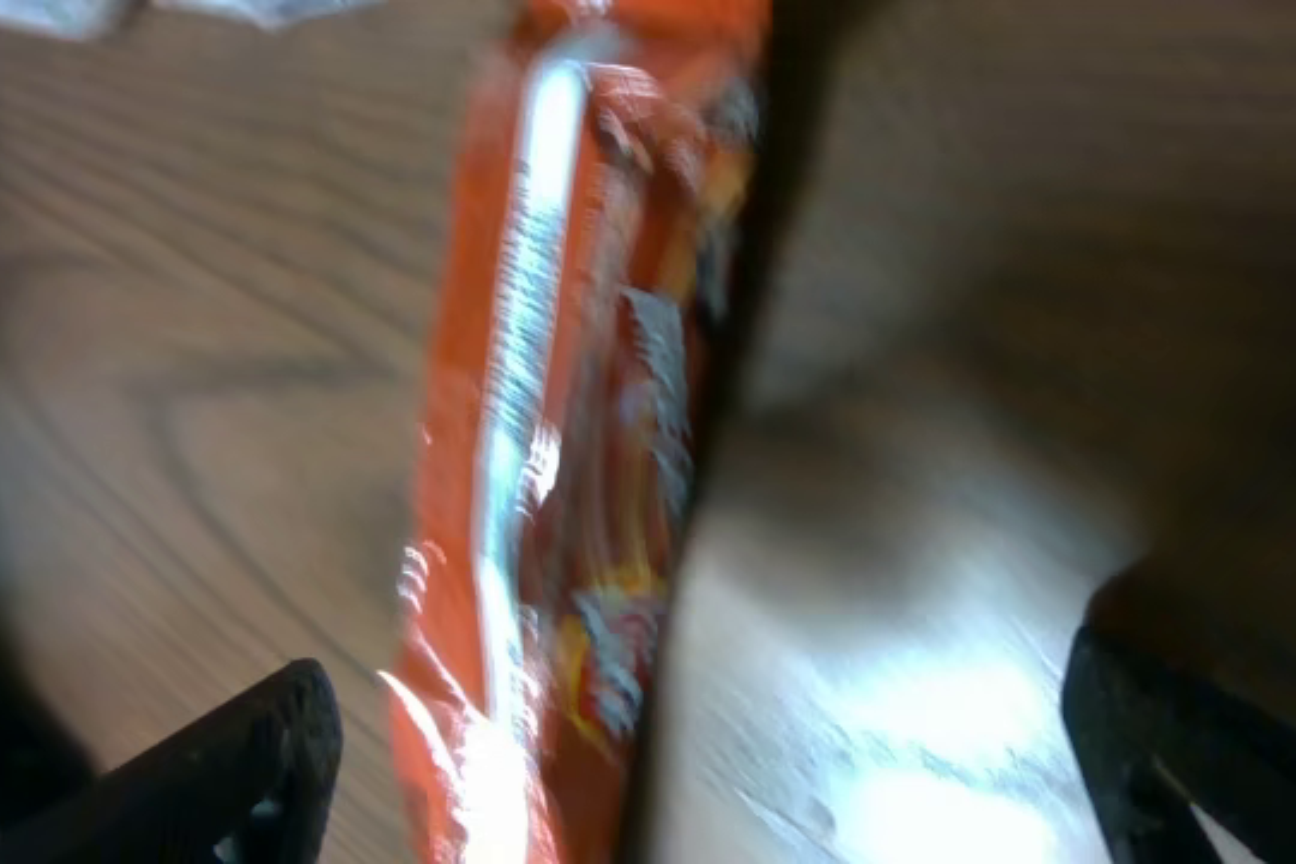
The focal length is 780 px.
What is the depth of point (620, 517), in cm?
10.9
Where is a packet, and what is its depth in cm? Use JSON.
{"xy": [613, 121], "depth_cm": 9.1}
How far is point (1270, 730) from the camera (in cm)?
6.9
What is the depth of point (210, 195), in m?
0.18
